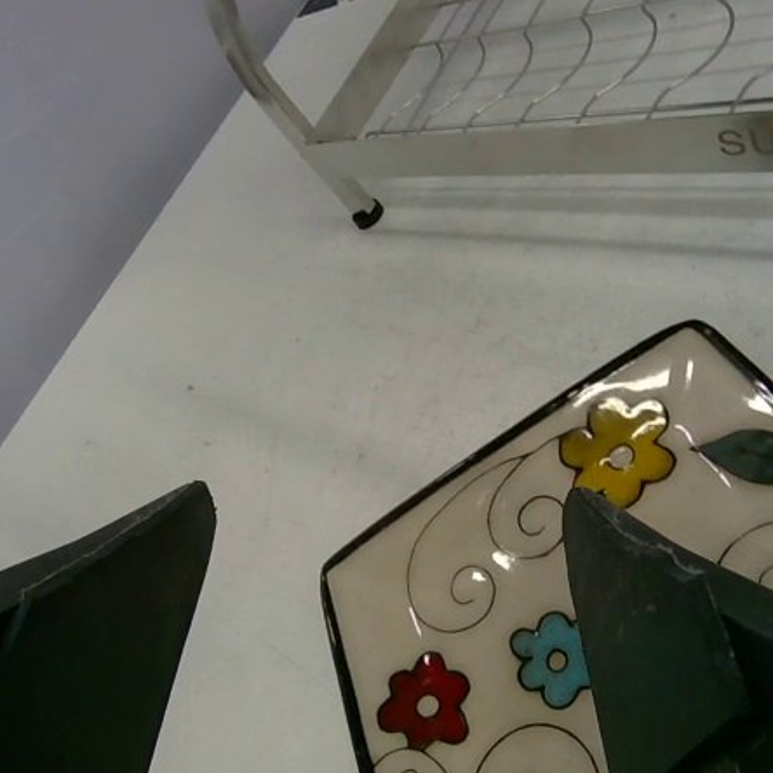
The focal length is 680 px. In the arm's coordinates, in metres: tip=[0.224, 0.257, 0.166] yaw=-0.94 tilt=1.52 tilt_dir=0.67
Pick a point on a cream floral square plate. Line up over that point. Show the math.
Cream floral square plate: pixel (462, 678)
Going straight down, the gripper lands at: (622, 671)
Gap right in the picture ≈ -0.062 m
Gap up in the picture ≈ 0.003 m
Picture right, in the arm's axes = (cos(yaw), sin(yaw)) = (cos(-0.94), sin(-0.94)) = (0.590, -0.808)
Picture up, in the arm's axes = (-sin(yaw), cos(yaw)) = (0.808, 0.590)
Move = gap right * picture right + gap up * picture up = -0.062 * (0.590, -0.808) + 0.003 * (0.808, 0.590) = (-0.034, 0.052) m
Target = tip + move = (0.224, 0.257) + (-0.034, 0.052) = (0.190, 0.309) m
Length of the move = sqrt((-0.034)^2 + 0.052^2) = 0.062 m
Lined up before moving (within 0.02 m)? 0.062 >= 0.02, so no
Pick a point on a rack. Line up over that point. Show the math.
Rack: pixel (462, 86)
Going straight down, the gripper lands at: (622, 671)
Gap right in the picture ≈ -0.041 m
Gap up in the picture ≈ 0.427 m
Picture right, in the arm's axes = (cos(yaw), sin(yaw)) = (cos(-0.94), sin(-0.94)) = (0.590, -0.808)
Picture up, in the arm's axes = (-sin(yaw), cos(yaw)) = (0.808, 0.590)
Move = gap right * picture right + gap up * picture up = -0.041 * (0.590, -0.808) + 0.427 * (0.808, 0.590) = (0.321, 0.285) m
Target = tip + move = (0.224, 0.257) + (0.321, 0.285) = (0.545, 0.542) m
Length of the move = sqrt(0.321^2 + 0.285^2) = 0.429 m
Lined up before moving (within 0.02 m)? 0.429 >= 0.02, so no
